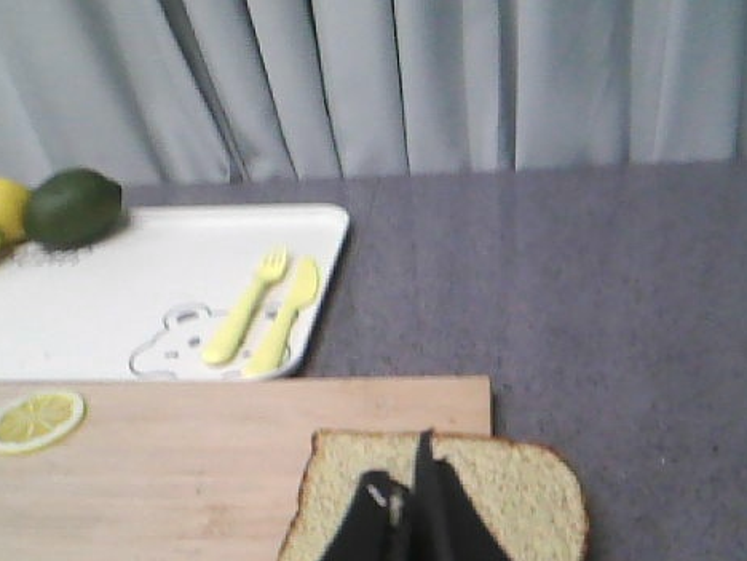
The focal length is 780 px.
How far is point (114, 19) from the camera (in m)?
0.75
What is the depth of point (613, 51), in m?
0.73
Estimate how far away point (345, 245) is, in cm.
68.2
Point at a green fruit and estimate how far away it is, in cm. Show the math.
Location: (74, 210)
Edge pixels: (72, 168), (72, 246)
Apparent span = 246 - 168 = 78 px
Real span ≈ 6.9 cm
Depth = focal length · real span / apparent span = 780 · 6.9 / 78 = 69.0 cm
